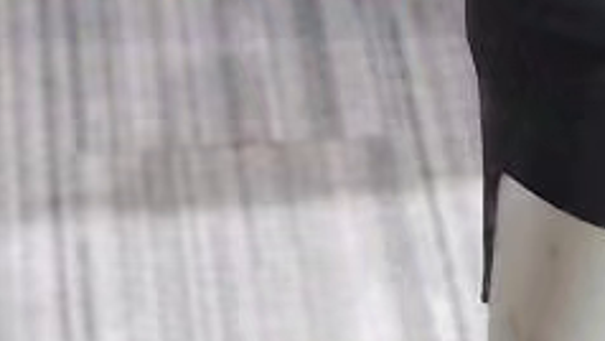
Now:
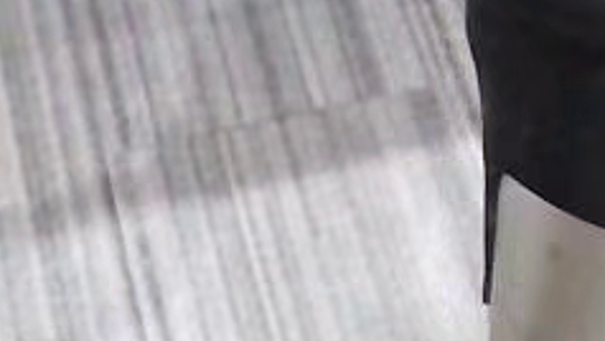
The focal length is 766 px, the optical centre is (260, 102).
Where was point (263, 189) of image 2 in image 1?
[210, 213]
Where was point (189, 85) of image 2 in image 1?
[153, 98]
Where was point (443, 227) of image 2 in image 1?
[384, 277]
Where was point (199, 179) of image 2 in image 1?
[148, 194]
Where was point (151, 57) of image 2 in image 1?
[120, 65]
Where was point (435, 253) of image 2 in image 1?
[373, 301]
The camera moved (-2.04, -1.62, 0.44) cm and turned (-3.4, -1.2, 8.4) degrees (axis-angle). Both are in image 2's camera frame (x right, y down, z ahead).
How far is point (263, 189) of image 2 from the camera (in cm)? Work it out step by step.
In image 1: (210, 213)
Lens distortion: small
Corrected for the turn = (210, 213) rotated by (3.4, 1.2, -8.4) degrees = (240, 172)
Disparity in x = 240 − 263 = -23 px
Pixels from centre = 240 − 260 = -20 px
Depth = (focal length × move right − pixels from centre × move ahead) ÷ disparity = (766 × (-2.04) − (-20) × 0.44) ÷ (-23) = (-1562.64 − (-8.8)) ÷ (-23) = -1553.84 ÷ (-23) = 67.6 cm
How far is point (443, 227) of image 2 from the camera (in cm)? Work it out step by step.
In image 1: (384, 277)
Lens distortion: small
Corrected for the turn = (384, 277) rotated by (3.4, 1.2, -8.4) degrees = (420, 210)
Disparity in x = 420 − 443 = -23 px
Pixels from centre = 420 − 260 = 160 px
Depth = (focal length × move right − pixels from centre × move ahead) ÷ disparity = (766 × (-2.04) − 160 × 0.44) ÷ (-23) = (-1562.64 − 70.4) ÷ (-23) = -1633.04 ÷ (-23) = 71.0 cm
